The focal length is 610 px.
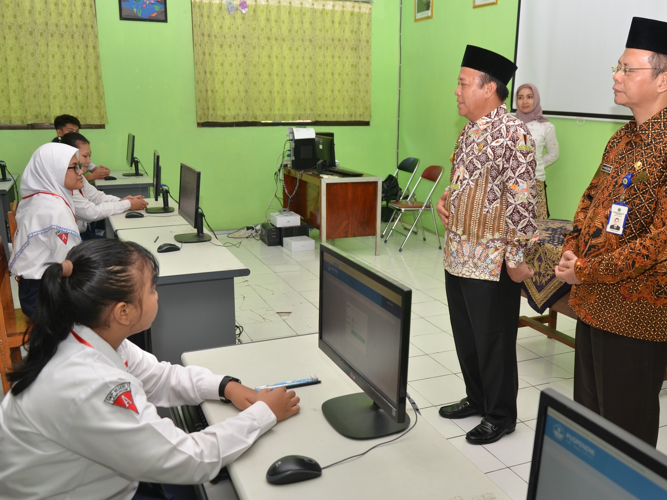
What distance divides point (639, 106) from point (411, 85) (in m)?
5.80

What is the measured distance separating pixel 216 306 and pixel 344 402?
1.70 meters

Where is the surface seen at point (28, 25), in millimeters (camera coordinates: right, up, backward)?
(-3110, 2291, -6352)

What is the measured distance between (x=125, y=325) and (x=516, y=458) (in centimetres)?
187

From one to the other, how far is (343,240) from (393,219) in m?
0.83

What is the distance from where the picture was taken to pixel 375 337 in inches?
60.6

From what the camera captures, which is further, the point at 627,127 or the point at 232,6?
the point at 232,6

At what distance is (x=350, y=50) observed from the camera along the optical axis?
7.40 m

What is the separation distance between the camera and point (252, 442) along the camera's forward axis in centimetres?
147

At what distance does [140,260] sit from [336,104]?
6.27 meters

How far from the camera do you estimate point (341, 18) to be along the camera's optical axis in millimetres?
7288

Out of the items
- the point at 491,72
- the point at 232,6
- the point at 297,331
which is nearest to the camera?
the point at 491,72

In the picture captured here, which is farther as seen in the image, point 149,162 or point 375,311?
point 149,162

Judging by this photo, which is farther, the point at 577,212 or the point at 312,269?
the point at 312,269

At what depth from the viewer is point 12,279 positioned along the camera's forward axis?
18.3ft

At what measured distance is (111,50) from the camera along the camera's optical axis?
6.67m

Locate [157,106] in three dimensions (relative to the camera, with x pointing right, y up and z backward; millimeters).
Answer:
(-1980, 1623, -6938)

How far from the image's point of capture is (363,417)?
161 cm

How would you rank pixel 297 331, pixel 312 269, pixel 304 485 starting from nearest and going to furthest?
pixel 304 485, pixel 297 331, pixel 312 269

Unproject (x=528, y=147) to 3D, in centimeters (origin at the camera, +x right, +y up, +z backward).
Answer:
(79, 41, -242)

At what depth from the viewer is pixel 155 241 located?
3827 mm

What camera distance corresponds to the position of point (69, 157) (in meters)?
3.37

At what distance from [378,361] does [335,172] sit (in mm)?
5149
